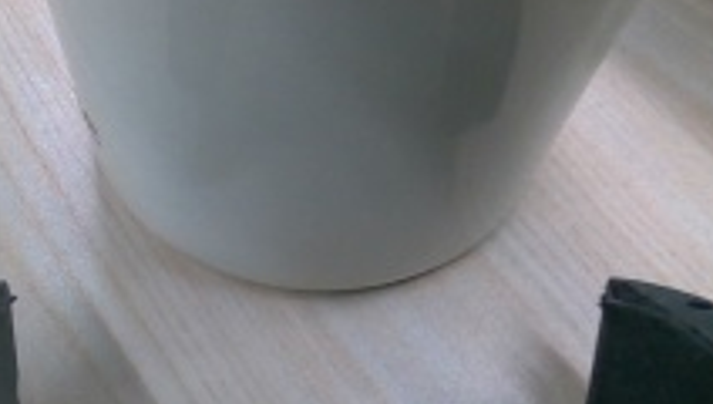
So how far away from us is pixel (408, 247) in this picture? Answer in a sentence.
From where the picture was taken, pixel (408, 247) is about 109mm away.
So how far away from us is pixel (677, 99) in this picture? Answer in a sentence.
From where the picture was taken, pixel (677, 99) is about 148mm away.
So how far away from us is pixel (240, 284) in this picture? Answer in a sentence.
From where the picture was taken, pixel (240, 284) is about 114mm away.
